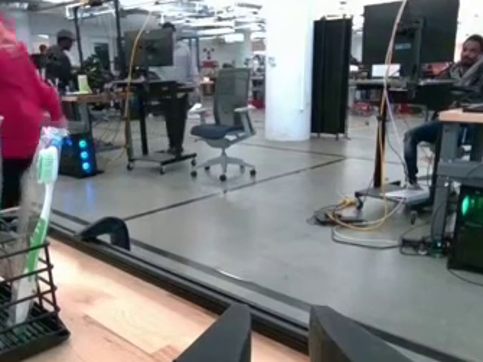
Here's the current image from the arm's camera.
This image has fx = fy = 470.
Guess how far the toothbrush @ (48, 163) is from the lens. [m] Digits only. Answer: 0.391
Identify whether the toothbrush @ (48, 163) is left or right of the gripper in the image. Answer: left
